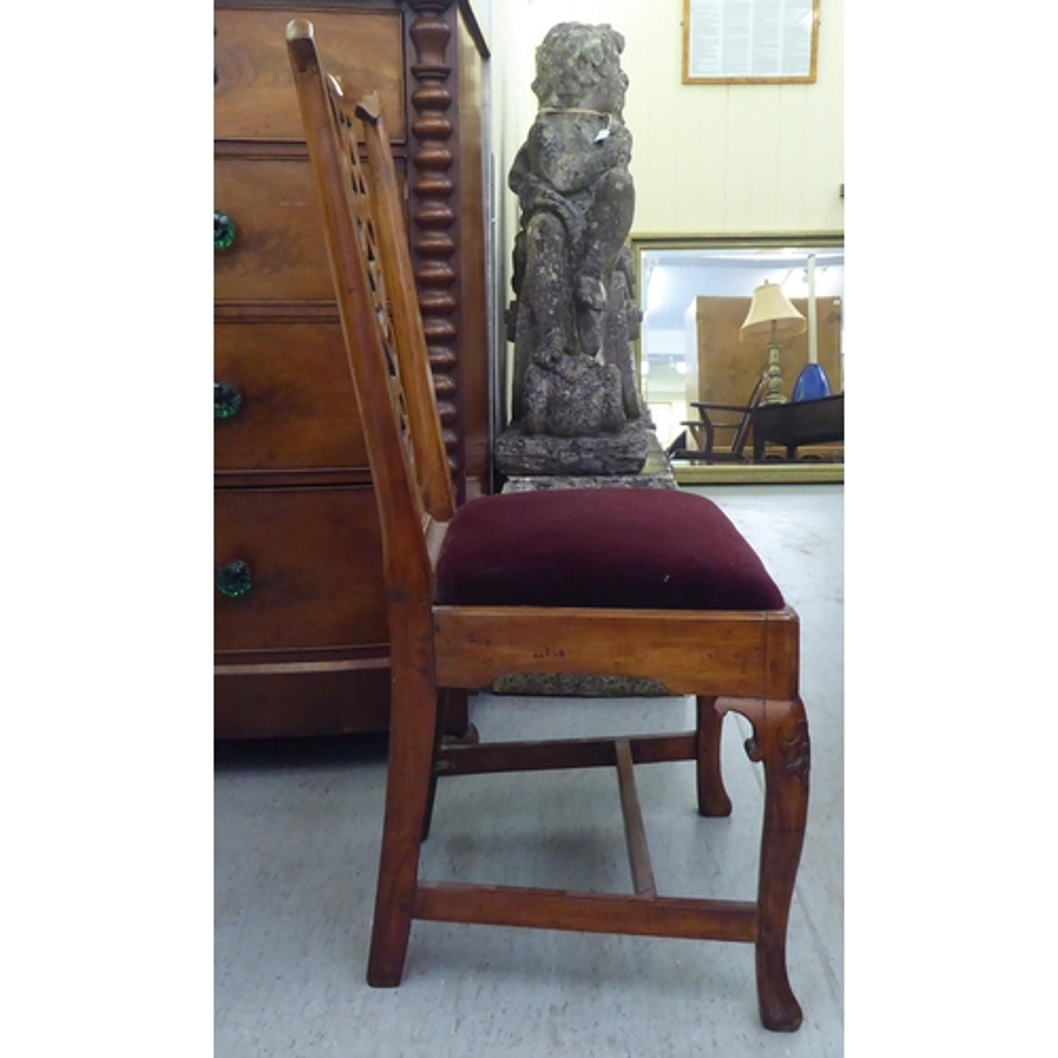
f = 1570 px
How far from the camera would you say the carved stone statue is?
Approx. 279 cm.

For this image, determine the depth of the cabriole front leg at (779, 847).
Approx. 150 cm.

Is the chair back stile at (373, 324) less than 70 cm out from the lens?
No.

camera to the drop-in upholstered seat at (599, 553) distance pls
Approx. 152 cm.

